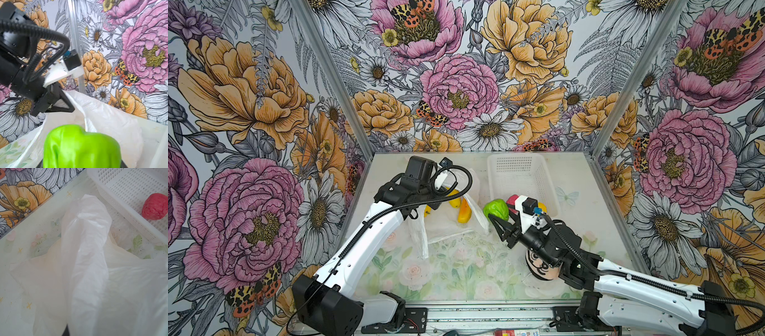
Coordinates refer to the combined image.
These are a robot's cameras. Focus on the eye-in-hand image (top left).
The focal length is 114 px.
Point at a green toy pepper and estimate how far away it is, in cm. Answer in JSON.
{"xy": [80, 160], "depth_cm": 6.8}
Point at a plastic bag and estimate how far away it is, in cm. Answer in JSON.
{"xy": [108, 117], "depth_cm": 30.5}
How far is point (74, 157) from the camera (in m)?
0.07
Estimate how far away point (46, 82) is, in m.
0.23
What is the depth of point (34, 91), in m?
0.23
